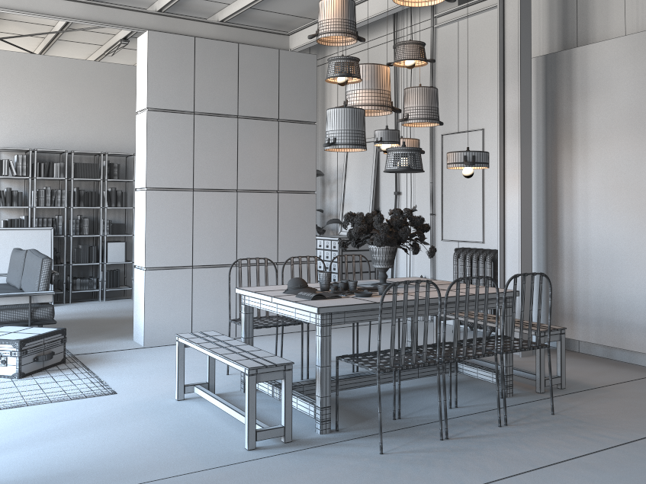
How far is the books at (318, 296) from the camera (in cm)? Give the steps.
Endpoints: (296, 295), (340, 295)
Physical span ≈ 30.4 cm
Span in the image = 340 - 296 = 44 px
Focal length ≈ 680 px
Depth = focal length * physical span / span in the image = 680 * 30.4 / 44 = 469.8 cm
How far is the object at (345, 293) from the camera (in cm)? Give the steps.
Endpoints: (323, 293), (363, 293)
Physical span ≈ 29.6 cm
Span in the image = 363 - 323 = 40 px
Depth = focal length * physical span / span in the image = 680 * 29.6 / 40 = 503.2 cm
